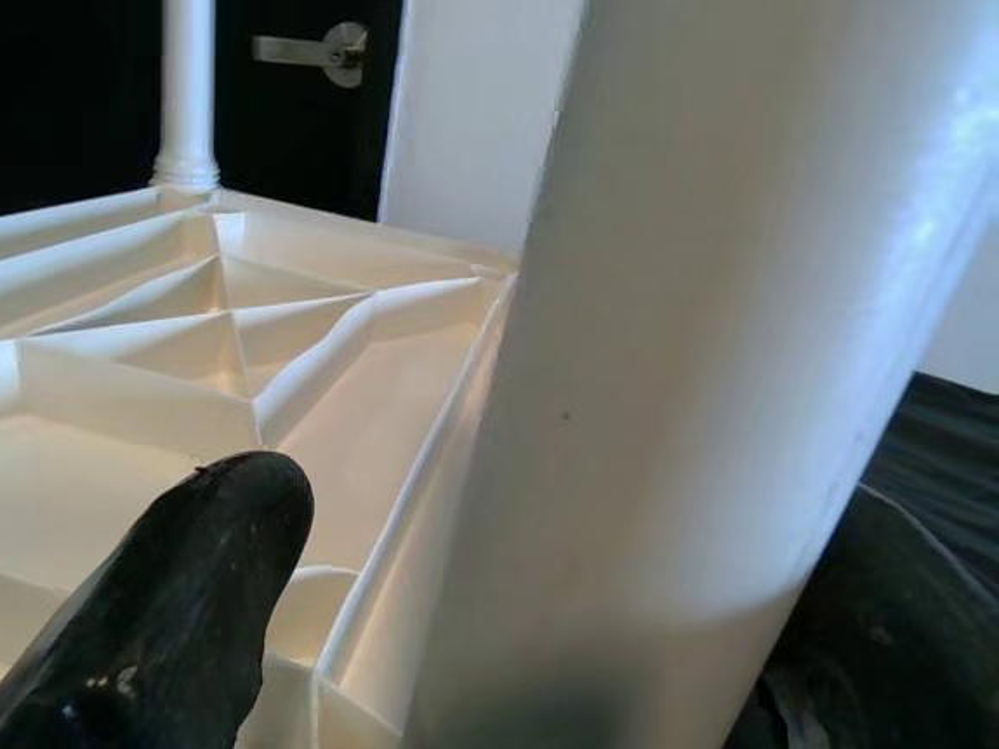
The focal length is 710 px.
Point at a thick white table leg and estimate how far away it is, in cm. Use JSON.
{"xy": [600, 522], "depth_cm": 6.4}
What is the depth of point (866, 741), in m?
0.063
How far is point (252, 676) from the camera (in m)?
0.079
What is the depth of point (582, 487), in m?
0.064
